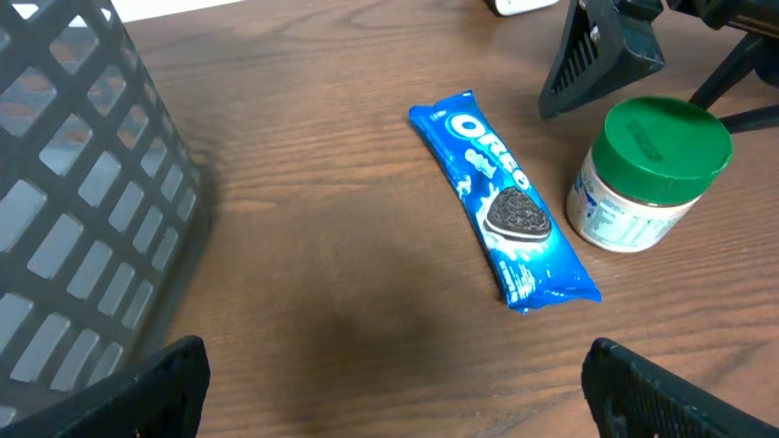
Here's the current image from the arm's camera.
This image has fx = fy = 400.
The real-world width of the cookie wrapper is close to 4.8 centimetres.
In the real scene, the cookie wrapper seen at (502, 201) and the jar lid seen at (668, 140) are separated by 9.9 centimetres, point to point.
